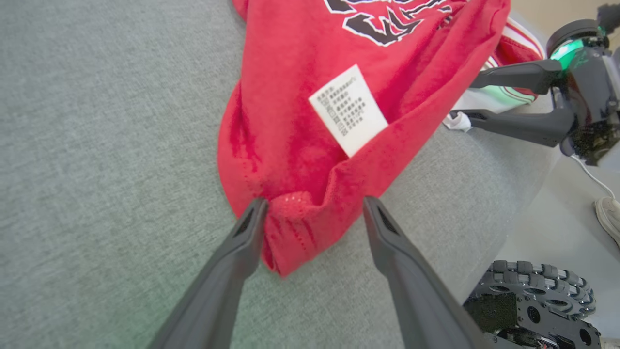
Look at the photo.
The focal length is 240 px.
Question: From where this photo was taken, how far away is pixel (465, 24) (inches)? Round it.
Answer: 6 in

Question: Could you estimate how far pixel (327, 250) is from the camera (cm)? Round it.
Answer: 12 cm

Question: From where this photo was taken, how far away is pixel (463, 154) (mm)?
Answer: 177 mm

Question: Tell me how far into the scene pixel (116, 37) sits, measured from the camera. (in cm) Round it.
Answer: 13 cm

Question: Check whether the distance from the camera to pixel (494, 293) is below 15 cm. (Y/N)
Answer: N

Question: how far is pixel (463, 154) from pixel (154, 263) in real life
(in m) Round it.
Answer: 0.20 m

